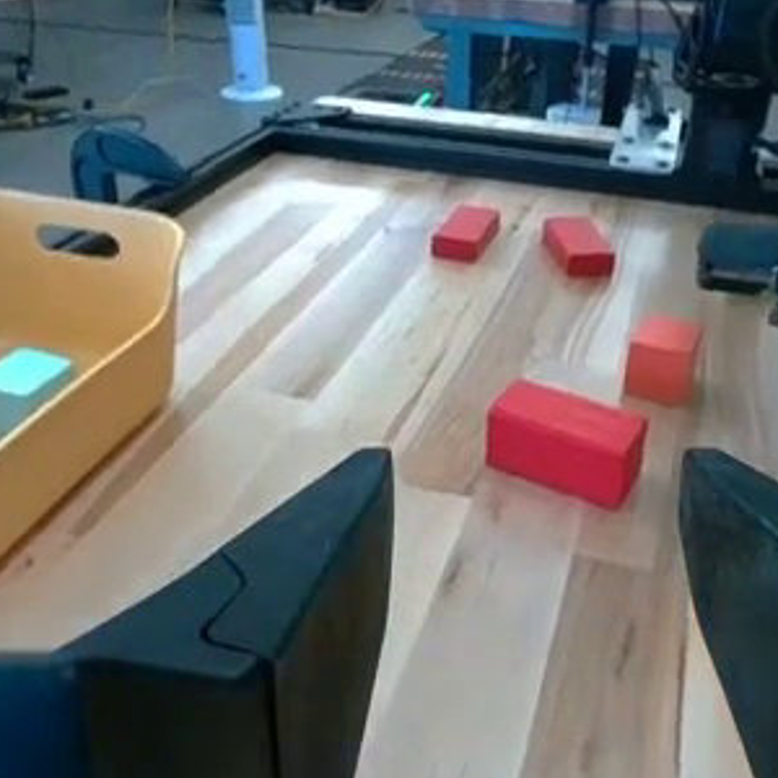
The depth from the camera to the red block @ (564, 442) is 33 centimeters.
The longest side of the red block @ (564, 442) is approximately 6 centimeters.
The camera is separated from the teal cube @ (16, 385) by 34 centimeters.
